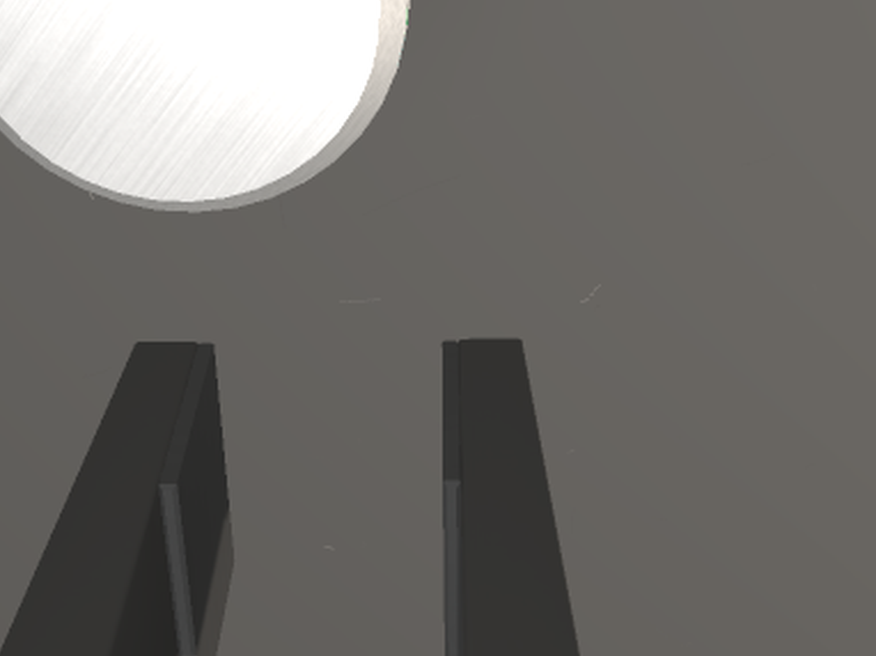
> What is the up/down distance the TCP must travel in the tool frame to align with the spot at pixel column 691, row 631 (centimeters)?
Down: 22.7 cm
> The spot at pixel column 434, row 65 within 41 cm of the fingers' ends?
Yes
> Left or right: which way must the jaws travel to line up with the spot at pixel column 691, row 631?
Right
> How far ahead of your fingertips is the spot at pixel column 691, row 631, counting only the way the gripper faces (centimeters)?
21.1 cm
